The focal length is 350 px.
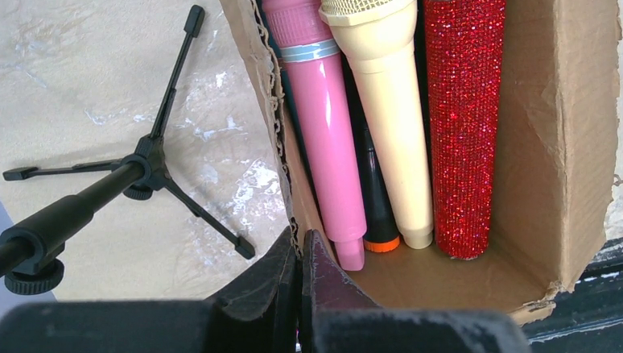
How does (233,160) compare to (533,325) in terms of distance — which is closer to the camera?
(233,160)

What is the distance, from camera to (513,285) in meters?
0.223

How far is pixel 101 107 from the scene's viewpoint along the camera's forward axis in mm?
287

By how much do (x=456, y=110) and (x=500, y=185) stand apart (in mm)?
71

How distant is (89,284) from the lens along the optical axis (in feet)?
1.119

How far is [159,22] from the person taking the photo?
0.268m

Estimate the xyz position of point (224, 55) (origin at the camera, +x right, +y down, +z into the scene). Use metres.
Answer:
(-0.069, -0.097, 0.278)

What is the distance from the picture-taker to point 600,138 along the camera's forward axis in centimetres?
18.8

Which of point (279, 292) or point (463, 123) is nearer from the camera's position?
point (279, 292)

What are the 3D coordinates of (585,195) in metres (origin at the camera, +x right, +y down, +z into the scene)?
(0.157, 0.011, 0.192)

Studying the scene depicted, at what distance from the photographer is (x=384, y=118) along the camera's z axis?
0.640 ft

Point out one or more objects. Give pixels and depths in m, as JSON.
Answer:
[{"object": "small black tripod", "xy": [146, 171], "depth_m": 0.260}]

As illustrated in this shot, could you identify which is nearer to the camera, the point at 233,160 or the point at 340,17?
the point at 340,17

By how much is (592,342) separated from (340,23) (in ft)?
1.513

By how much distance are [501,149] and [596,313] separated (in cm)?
30.4

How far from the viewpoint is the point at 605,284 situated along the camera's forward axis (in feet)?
1.201

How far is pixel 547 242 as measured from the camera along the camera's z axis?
0.203 meters

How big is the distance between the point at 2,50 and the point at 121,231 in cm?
16.8
